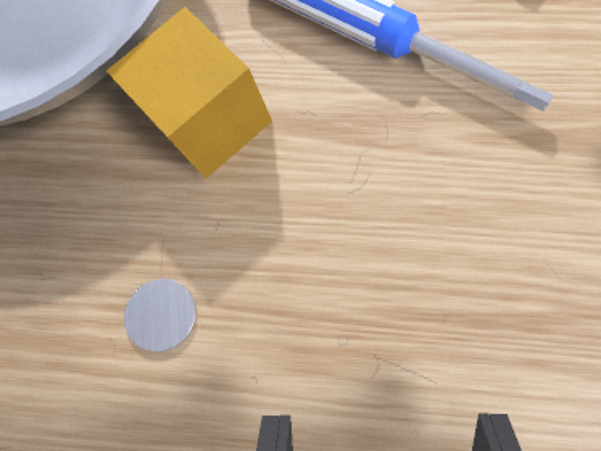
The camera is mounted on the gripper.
> Is the gap between the fingertips and the coin smaller than 5 centimetres? Yes or no?
No.
> Could you work out how far sideways the hand needs to shift to line up with the block @ <194, 91> (cm)?
4.8 centimetres left.
> up or down in the cam view to aim at the block @ <194, 91>
Up.
> How far is it, along the gripper's heading, from the fingertips to the bowl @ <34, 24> (cm)?
11.5 centimetres.
> In your own frame, how far and which ways do you need to move to touch the screwdriver (cm)?
0.1 centimetres left, 7.7 centimetres up, 9.0 centimetres forward.
> How far apart sideways are the gripper tips and the bowl, and in what direction (cm)?
11.5 centimetres left.
> how much further forward from the gripper tips to the block @ <194, 91>
I need it in cm.
6.1 centimetres.
> For the bowl, give the up-or-down offset from the gripper's boresight in the wrist image. I need it in cm.
7.4 centimetres up.
